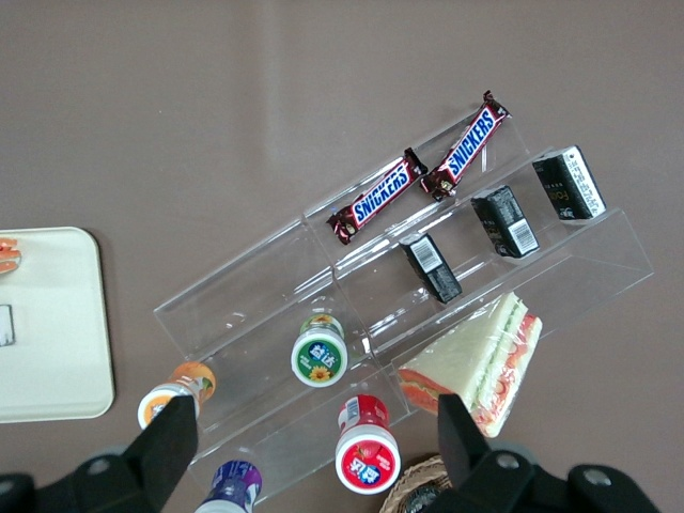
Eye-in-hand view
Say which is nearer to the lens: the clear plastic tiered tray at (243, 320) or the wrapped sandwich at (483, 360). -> the wrapped sandwich
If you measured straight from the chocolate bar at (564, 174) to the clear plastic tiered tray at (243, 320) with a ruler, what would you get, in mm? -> approximately 431 mm
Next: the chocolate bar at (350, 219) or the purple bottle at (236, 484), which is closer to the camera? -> the purple bottle
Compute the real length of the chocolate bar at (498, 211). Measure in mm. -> approximately 75 mm
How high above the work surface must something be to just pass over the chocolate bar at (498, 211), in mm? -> approximately 143 mm
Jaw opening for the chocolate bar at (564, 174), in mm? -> approximately 47 mm
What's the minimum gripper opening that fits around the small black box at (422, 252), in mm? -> approximately 29 mm
